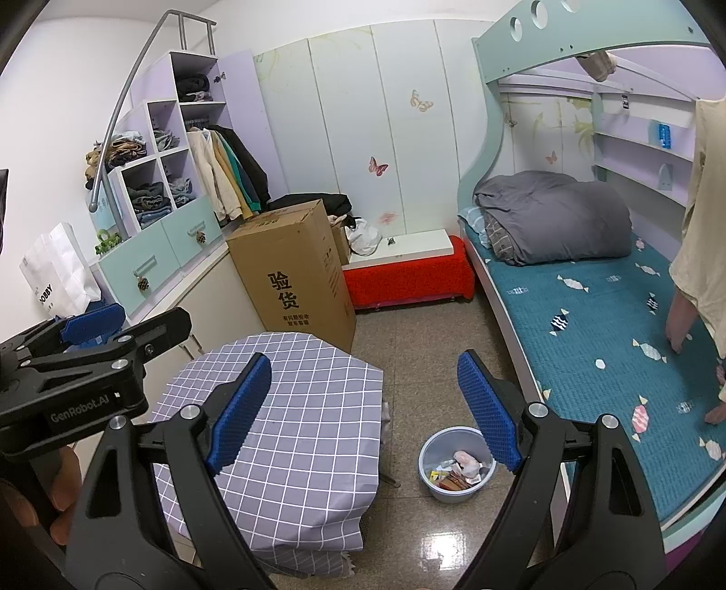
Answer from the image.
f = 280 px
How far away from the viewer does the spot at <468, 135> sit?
About 151.3 cm from the camera.
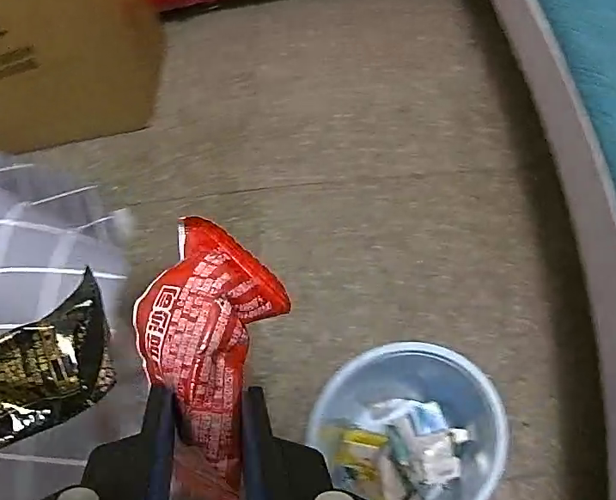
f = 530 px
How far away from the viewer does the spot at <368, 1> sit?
About 130.8 cm from the camera.
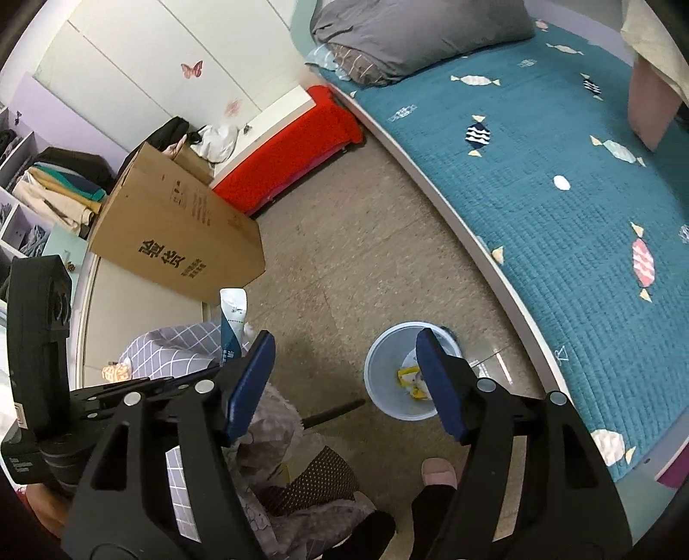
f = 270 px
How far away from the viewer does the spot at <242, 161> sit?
About 118.9 cm from the camera.
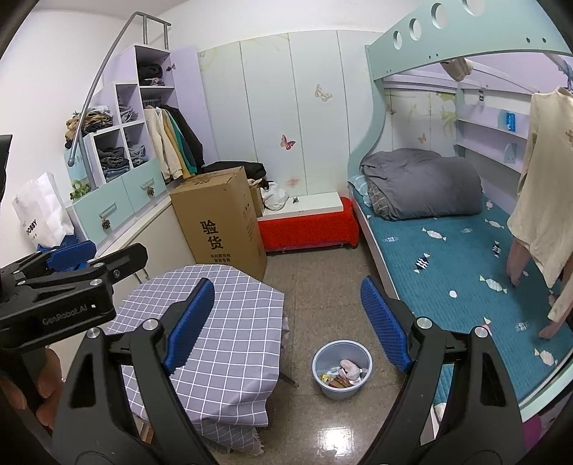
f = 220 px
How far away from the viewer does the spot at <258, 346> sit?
About 43.7 cm from the camera.
